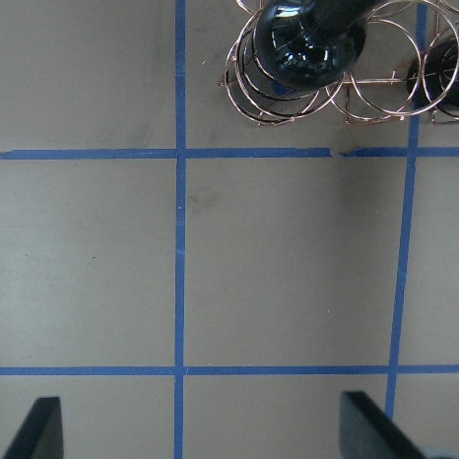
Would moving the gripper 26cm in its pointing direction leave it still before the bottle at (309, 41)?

nope

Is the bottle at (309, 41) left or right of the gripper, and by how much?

7.7cm right

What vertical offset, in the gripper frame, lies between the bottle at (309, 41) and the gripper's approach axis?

16.6cm up

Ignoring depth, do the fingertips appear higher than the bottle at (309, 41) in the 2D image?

nope

